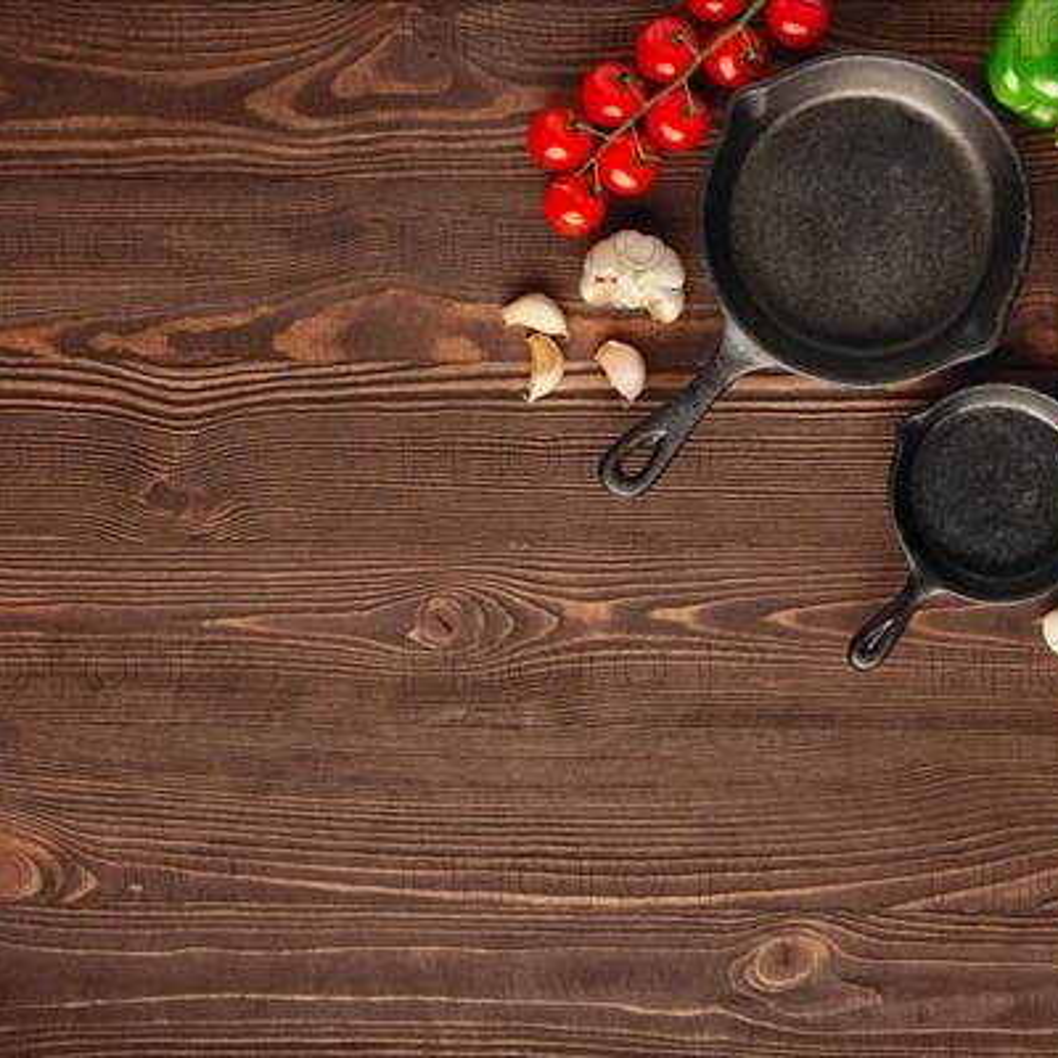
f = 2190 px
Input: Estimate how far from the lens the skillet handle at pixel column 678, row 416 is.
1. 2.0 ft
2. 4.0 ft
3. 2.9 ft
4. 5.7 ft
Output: 2
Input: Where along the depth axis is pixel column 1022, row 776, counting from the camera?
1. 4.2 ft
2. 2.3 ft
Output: 1
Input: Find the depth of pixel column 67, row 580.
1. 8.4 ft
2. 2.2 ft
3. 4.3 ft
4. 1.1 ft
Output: 3
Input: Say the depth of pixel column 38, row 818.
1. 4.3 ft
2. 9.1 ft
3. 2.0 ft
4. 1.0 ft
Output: 1
